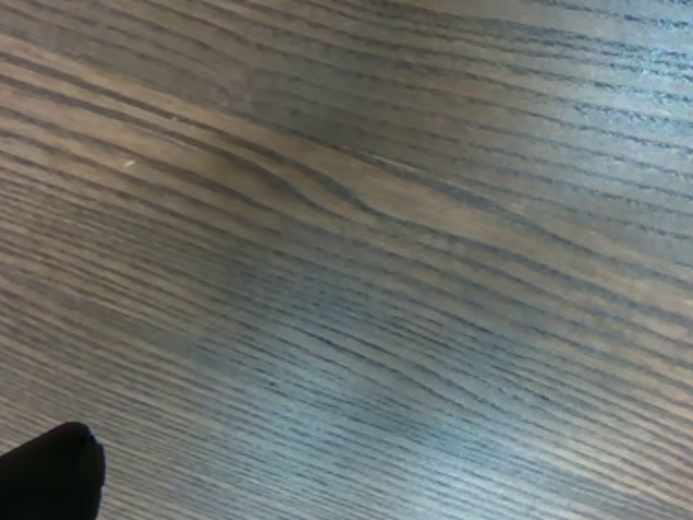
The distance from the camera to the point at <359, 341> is 0.184 m.
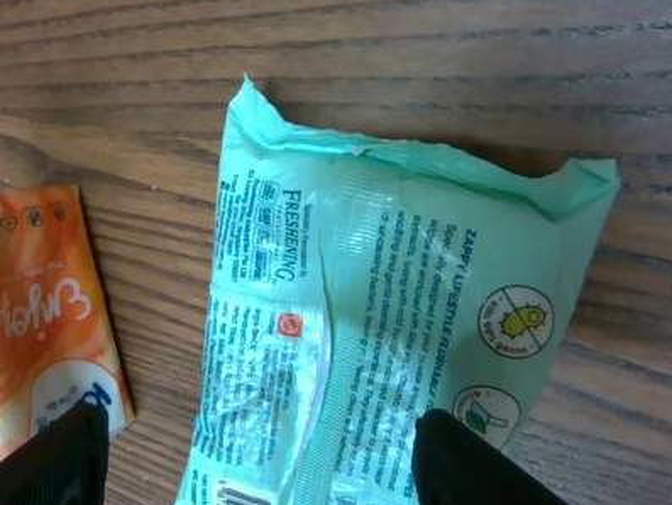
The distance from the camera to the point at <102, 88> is 0.149 m.
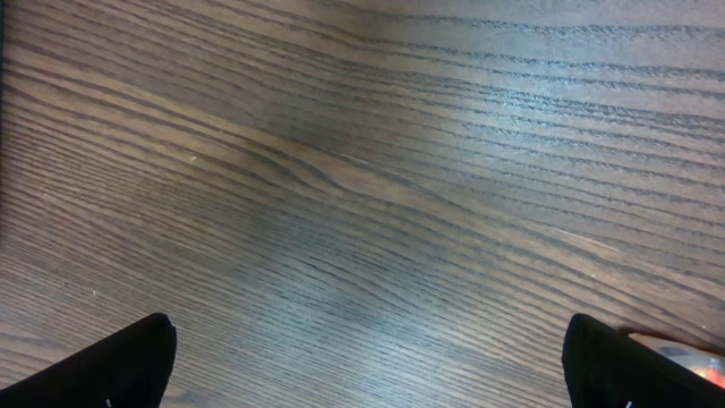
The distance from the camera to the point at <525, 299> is 0.176 m.
